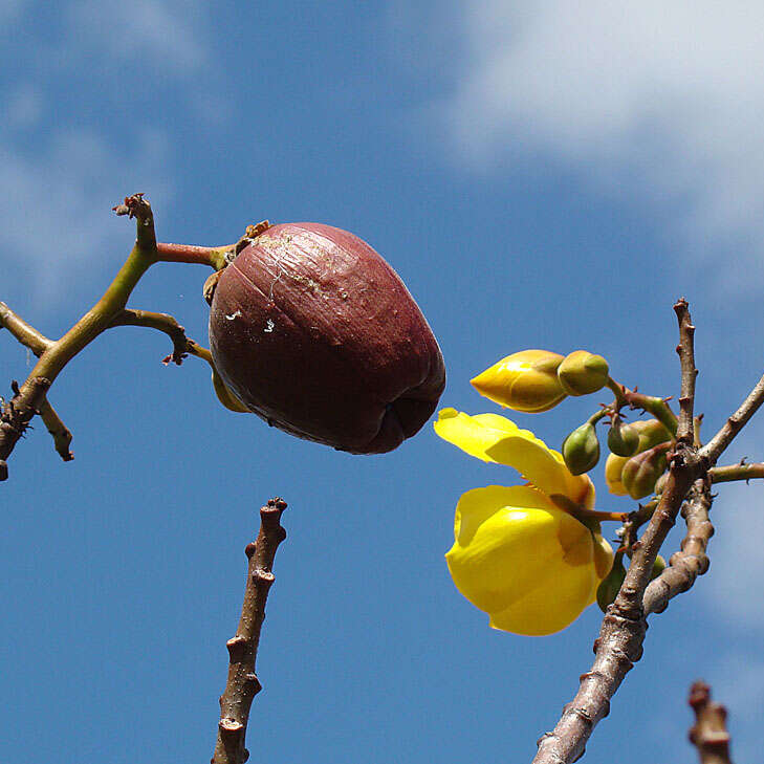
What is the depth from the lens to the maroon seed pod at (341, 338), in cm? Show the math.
Edge pixels: (209, 347), (441, 348)
Actual span across the view ≈ 7.0 cm
Span in the image = √((441 − 209)² + (348 − 347)²) = 232 px
Focal length ≈ 3790 px
Distance = focal length × actual span ÷ span in the image = 3790 × 7.0 ÷ 232 = 114.4 cm
